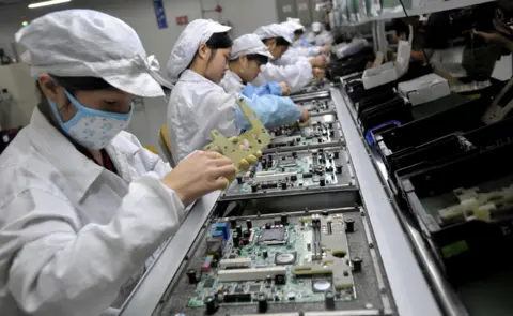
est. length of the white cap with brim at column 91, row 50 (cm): 25.9
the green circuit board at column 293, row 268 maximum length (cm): 26.5
